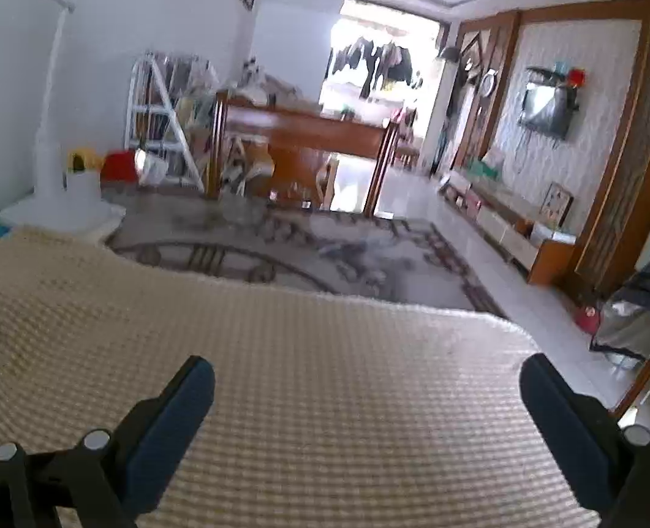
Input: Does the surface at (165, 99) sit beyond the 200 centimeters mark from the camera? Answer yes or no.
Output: no
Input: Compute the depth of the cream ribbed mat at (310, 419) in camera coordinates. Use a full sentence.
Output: The estimated depth of the cream ribbed mat at (310, 419) from the camera is 31.5 centimeters.
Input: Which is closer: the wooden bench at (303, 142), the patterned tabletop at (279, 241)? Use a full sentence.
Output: In the comparison between the wooden bench at (303, 142) and the patterned tabletop at (279, 241), the closer to the camera is the patterned tabletop.
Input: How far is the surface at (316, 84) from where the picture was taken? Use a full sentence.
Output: Measured from the camera, the surface at (316, 84) is 353.1 centimeters away.
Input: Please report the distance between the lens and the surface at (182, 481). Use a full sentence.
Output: The surface at (182, 481) sits 23.4 centimeters from the camera.
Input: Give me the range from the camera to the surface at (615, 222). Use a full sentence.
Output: The distance between the lens and the surface at (615, 222) is 197.6 centimeters.
